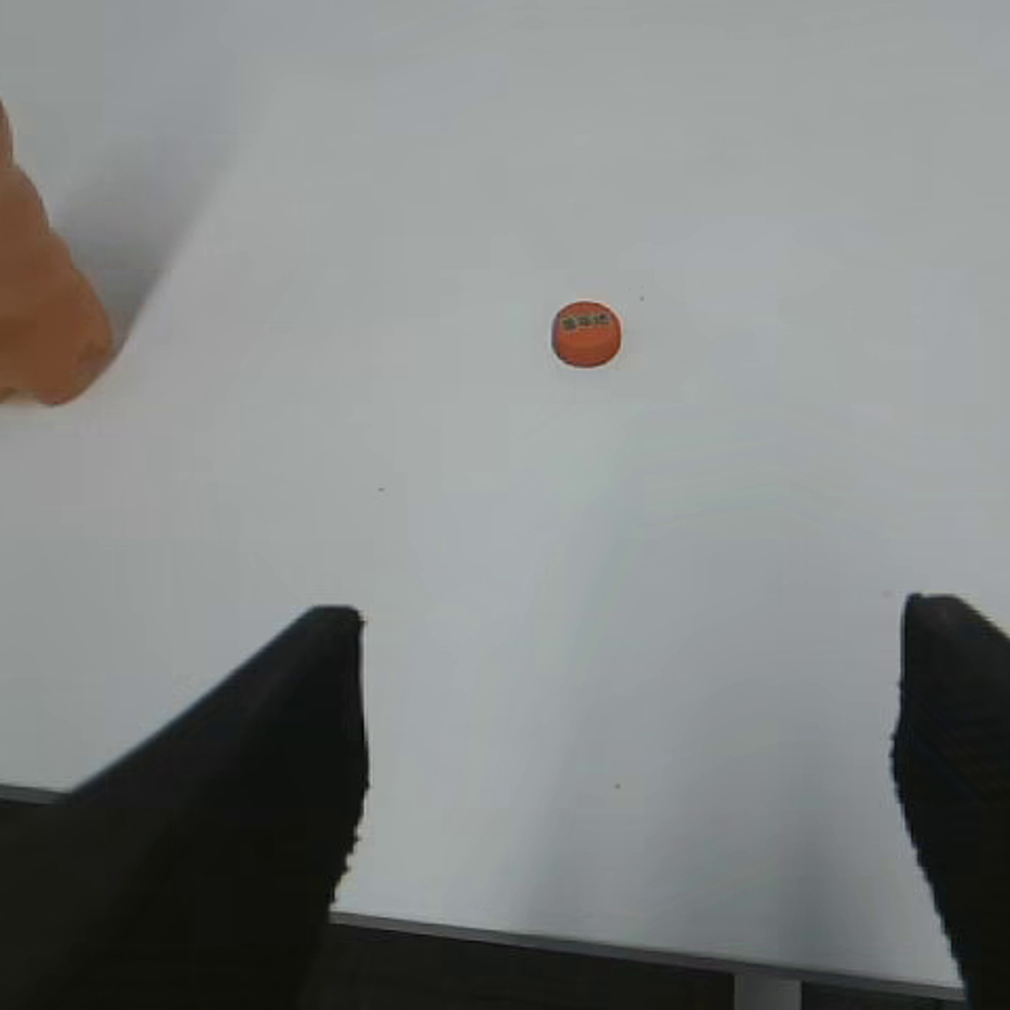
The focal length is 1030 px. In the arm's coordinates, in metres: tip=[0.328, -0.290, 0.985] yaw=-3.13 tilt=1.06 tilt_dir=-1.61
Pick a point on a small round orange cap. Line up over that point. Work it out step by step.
Small round orange cap: at (586, 337)
Going straight down, the gripper lands at: (553, 1004)
Gap right in the image ≈ 0.004 m
Gap up in the image ≈ 0.247 m
Image right, in the arm's axes = (cos(yaw), sin(yaw)) = (cos(-3.13), sin(-3.13)) = (-1.000, -0.012)
Image up, in the arm's axes = (-sin(yaw), cos(yaw)) = (0.012, -1.000)
Move = gap right × image right + gap up × image up = 0.004 × (-1.000, -0.012) + 0.247 × (0.012, -1.000) = (-0.001, -0.247) m
Target = tip + move = (0.328, -0.290) + (-0.001, -0.247) = (0.327, -0.537) m
Length of the move = √((-0.001)² + (-0.247)²) = 0.247 m
Lined up already (within 0.02 m)? 0.247 ≥ 0.02, so no
